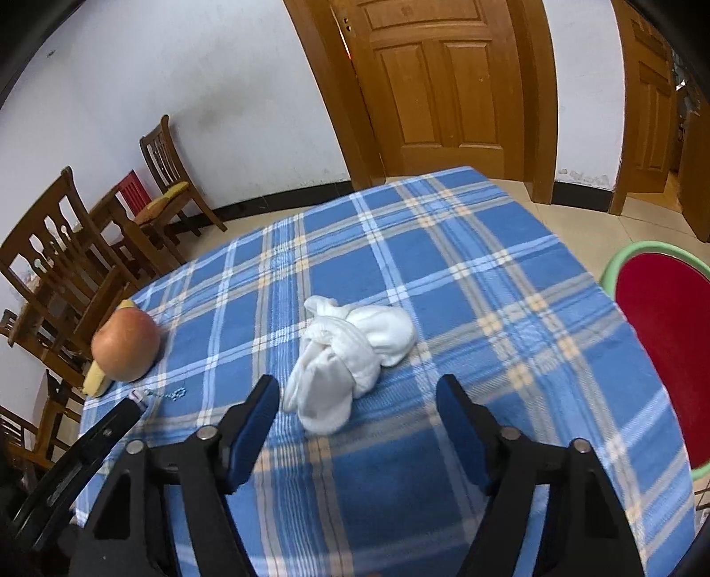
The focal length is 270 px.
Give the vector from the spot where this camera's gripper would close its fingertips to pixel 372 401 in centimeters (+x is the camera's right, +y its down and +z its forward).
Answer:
(0.8, 1.4, 1.2)

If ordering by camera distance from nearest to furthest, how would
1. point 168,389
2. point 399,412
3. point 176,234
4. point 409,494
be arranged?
point 409,494 → point 399,412 → point 168,389 → point 176,234

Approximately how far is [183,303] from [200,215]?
1839mm

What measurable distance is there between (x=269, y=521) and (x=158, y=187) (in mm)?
2176

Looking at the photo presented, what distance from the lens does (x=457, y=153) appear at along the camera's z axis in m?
1.158

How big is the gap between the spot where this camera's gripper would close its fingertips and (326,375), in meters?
0.021

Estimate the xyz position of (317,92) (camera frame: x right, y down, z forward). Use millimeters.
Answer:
(-164, -938, 903)

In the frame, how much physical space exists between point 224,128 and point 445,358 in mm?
1588

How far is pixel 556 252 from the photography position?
166mm

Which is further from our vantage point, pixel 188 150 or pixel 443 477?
pixel 188 150

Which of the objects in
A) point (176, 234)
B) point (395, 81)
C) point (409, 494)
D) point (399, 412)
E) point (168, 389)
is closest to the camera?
point (409, 494)

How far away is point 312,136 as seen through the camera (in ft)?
3.606

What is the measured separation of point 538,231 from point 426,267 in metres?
0.108

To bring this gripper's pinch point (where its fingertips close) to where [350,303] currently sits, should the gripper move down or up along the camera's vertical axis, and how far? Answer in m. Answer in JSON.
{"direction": "up", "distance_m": 0.040}

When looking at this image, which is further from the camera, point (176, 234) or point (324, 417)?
point (176, 234)

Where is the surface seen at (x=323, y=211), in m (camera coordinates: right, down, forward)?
(-0.035, -0.104, 0.278)

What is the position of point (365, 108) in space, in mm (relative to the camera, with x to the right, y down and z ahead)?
(49, -998, 1092)

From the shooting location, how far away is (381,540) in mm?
93

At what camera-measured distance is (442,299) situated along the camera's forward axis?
0.170 m

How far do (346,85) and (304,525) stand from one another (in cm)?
137.4

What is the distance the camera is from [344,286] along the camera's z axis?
20.2cm

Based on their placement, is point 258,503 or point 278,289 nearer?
point 258,503

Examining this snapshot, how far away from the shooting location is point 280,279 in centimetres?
22.8

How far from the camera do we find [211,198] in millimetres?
1569

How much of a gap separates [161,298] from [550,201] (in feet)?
4.680

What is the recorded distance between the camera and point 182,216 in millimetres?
1617

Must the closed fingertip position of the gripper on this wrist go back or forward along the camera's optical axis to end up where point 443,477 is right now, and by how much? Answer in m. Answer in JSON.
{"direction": "back", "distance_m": 0.023}
